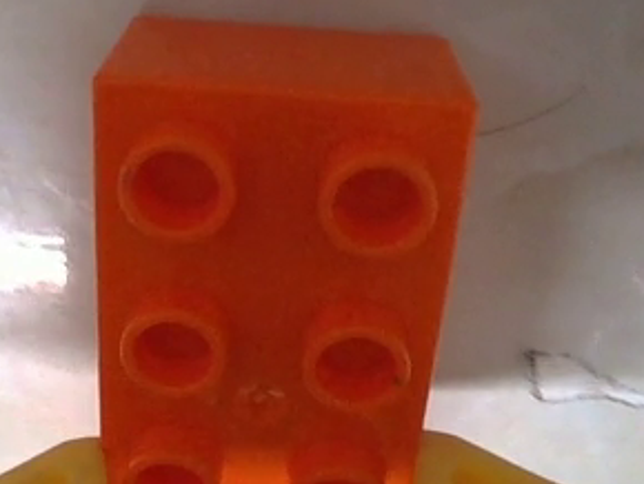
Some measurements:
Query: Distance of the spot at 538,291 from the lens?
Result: 102 mm from the camera.
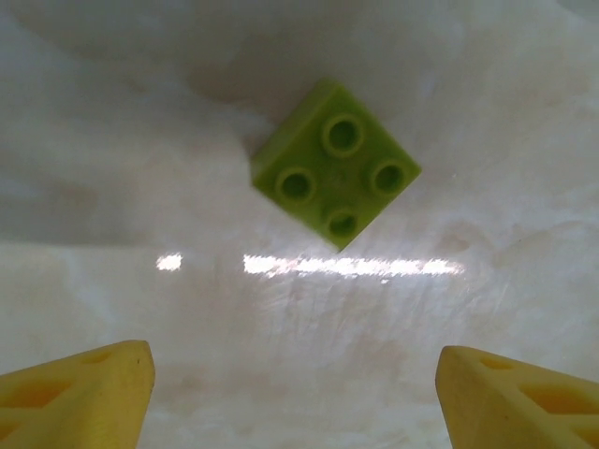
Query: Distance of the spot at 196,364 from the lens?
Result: 139 mm from the camera.
